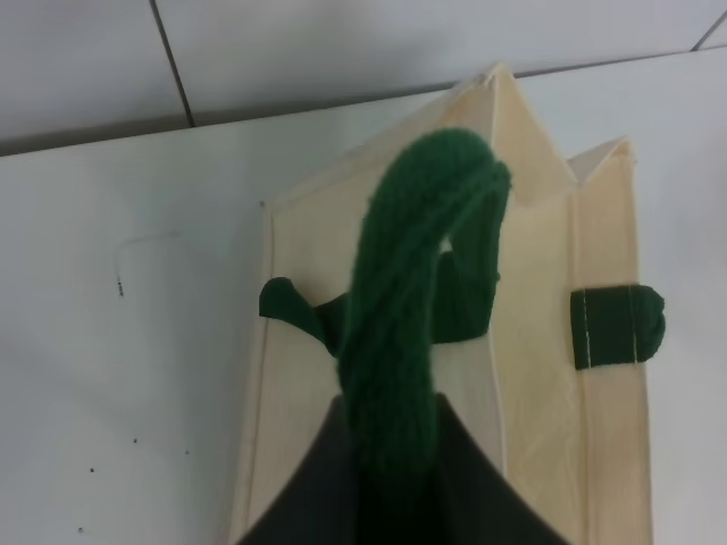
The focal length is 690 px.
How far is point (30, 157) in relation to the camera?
0.486 m

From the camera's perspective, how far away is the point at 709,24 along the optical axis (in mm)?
522

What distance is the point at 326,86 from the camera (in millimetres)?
503

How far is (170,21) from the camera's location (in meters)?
0.402

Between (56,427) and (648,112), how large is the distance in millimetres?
481

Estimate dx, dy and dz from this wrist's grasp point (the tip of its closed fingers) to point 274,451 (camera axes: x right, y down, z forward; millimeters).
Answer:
(-64, 80, 312)

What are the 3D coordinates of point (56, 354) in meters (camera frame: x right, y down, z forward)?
(-0.205, 0.051, 0.454)

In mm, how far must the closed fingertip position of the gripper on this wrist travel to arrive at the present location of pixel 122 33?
360

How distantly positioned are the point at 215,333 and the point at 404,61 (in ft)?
0.761

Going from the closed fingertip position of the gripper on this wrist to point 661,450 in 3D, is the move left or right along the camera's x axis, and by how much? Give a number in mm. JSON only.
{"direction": "right", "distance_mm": 197}

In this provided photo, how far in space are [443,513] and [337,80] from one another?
0.447 m

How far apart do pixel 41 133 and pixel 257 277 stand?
0.186 m

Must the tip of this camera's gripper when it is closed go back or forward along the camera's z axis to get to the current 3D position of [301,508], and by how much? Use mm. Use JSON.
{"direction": "back", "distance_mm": 38}

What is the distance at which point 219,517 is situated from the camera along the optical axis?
0.439m

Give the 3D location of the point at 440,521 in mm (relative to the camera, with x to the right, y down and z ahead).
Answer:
(9, 31, 88)

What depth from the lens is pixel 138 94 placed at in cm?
46.8

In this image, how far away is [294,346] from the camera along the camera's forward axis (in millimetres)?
440

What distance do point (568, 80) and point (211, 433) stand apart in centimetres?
37.3

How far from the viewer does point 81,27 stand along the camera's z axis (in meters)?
0.393

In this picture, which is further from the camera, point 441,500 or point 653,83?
point 653,83

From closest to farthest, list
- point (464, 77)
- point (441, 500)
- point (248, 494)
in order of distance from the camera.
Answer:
point (441, 500), point (248, 494), point (464, 77)

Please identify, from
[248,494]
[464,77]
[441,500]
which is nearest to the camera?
[441,500]

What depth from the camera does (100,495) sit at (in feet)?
1.433

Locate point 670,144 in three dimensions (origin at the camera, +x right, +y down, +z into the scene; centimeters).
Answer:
(23.1, -10.1, 53.4)

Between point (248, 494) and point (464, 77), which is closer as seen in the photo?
point (248, 494)

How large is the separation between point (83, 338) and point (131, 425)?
66 mm

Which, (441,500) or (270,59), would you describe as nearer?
(441,500)
